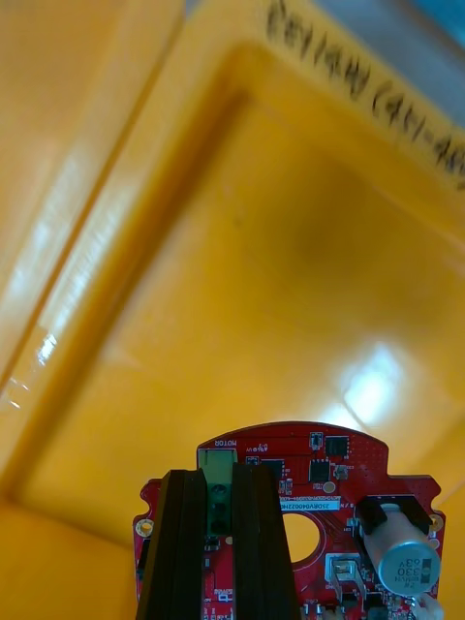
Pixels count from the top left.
Query: What's the straight distance from pixel (156, 55) over to pixel (321, 122) (m)?
Result: 0.073 meters
Query: how far away is pixel (403, 293) from the camera in this shot
Use m.
Result: 0.209 meters
Query: By what amount is pixel (201, 361) deeper than pixel (321, 122) (m)?
Result: 0.069 meters
Query: How far does pixel (449, 583) lie from the point of view of this shot (m)?
Result: 0.257 meters
Query: Pixel (303, 358) or pixel (156, 55): which one is nearer the camera?
Result: pixel (156, 55)
Query: depth of pixel (411, 371)
Use m.
Result: 0.227 meters
